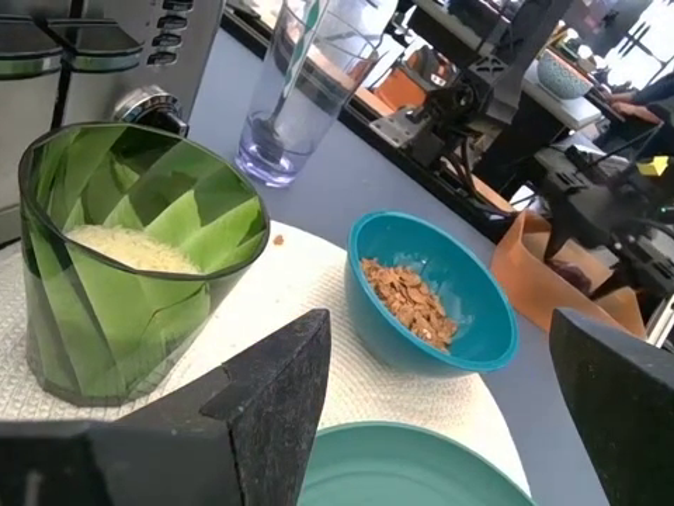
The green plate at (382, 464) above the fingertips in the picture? No.
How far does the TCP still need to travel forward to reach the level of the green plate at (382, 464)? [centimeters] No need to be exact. It's 12 cm.
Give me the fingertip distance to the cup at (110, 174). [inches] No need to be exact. About 7 in straight-line.
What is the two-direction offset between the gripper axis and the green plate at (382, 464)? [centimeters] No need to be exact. It's 2 cm to the left and 15 cm down.
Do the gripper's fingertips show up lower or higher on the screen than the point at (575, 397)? In the picture, the gripper's fingertips appear higher than the point at (575, 397).
